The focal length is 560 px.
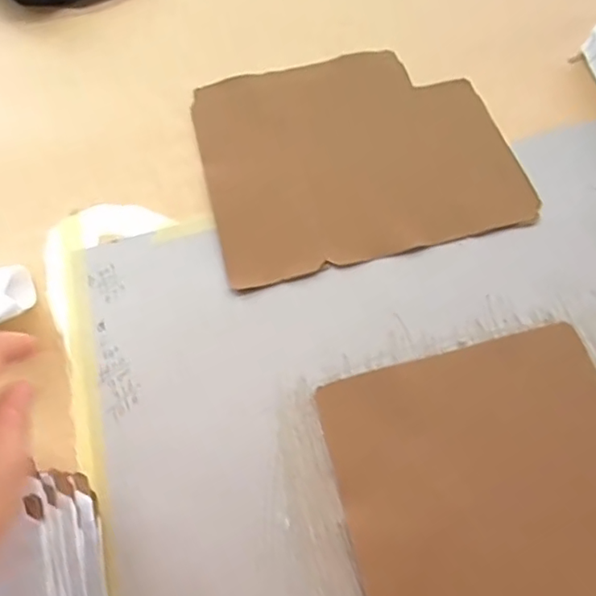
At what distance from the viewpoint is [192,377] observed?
0.391 meters

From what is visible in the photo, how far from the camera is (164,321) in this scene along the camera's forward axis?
0.412m

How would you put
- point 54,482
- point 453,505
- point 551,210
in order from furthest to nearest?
1. point 551,210
2. point 453,505
3. point 54,482

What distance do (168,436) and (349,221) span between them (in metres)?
0.207

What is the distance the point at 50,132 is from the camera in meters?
0.490

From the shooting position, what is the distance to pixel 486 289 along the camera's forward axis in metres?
0.412

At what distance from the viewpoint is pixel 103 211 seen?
1.496 ft

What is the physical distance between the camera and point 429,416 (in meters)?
0.374

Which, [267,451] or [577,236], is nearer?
[267,451]

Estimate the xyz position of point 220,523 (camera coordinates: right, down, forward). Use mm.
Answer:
(-48, 141, 349)

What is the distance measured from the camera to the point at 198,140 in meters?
0.480

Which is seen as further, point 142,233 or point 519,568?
point 142,233

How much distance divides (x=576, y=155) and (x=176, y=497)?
0.408 meters

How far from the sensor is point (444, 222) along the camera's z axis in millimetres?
433

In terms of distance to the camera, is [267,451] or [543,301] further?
[543,301]

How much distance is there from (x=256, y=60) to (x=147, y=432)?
0.344m

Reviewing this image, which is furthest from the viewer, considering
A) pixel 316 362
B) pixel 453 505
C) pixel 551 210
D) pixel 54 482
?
pixel 551 210

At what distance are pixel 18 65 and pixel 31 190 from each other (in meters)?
0.147

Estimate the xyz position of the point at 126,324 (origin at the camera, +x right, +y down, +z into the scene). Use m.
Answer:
(-0.126, 0.020, 0.411)

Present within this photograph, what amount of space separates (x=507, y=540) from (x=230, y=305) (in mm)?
240

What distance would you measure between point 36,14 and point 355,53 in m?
0.316

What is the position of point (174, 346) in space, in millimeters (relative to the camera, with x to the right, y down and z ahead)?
(-89, 35, 402)

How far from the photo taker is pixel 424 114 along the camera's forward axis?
474mm
